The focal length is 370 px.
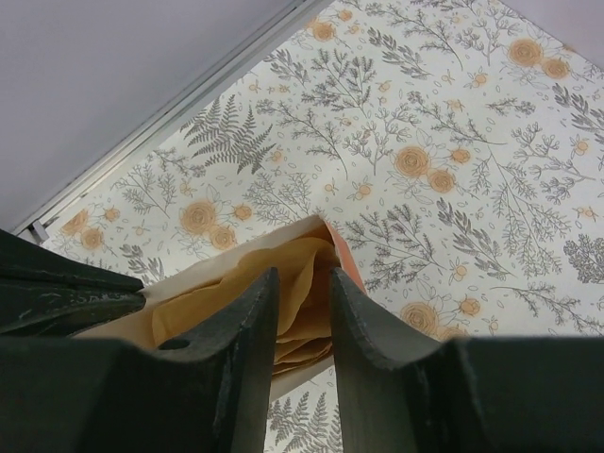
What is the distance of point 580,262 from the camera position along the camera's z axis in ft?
1.261

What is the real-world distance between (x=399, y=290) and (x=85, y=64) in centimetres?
44.6

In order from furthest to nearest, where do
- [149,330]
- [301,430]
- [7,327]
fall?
[301,430], [149,330], [7,327]

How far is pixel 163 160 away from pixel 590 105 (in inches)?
20.57

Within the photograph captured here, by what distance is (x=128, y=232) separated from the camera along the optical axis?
46.0 centimetres

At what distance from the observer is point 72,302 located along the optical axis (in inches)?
5.22

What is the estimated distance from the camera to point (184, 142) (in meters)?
0.482

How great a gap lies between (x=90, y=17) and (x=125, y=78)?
87 mm

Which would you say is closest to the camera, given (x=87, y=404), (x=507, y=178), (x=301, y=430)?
(x=87, y=404)

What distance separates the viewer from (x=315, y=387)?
0.386m

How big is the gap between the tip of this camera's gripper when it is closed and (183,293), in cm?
7.3

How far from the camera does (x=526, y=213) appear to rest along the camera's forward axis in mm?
404

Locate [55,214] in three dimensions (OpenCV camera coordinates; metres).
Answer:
(-0.338, -0.021, 0.494)

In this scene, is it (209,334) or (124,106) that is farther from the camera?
(124,106)

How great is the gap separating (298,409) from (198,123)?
0.369m

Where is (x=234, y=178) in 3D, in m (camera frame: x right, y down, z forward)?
(-0.088, -0.064, 0.459)

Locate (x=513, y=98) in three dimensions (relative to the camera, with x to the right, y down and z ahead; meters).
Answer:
(0.250, -0.159, 0.440)

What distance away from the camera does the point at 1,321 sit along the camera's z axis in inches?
4.20

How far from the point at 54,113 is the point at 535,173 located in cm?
57.5

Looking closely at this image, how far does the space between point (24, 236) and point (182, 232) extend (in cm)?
24.1

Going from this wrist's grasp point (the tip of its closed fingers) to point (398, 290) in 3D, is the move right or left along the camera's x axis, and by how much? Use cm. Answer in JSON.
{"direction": "right", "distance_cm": 10.3}

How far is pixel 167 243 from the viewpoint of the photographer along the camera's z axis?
449 mm

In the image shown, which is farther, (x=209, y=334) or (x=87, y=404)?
(x=209, y=334)

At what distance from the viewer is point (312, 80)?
0.482 m

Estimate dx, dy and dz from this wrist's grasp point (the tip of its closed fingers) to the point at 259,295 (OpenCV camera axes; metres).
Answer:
(-0.012, 0.000, -0.040)

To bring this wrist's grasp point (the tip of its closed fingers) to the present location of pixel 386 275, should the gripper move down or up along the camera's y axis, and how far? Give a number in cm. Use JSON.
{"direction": "down", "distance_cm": 3.0}

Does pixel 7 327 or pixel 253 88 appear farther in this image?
pixel 253 88
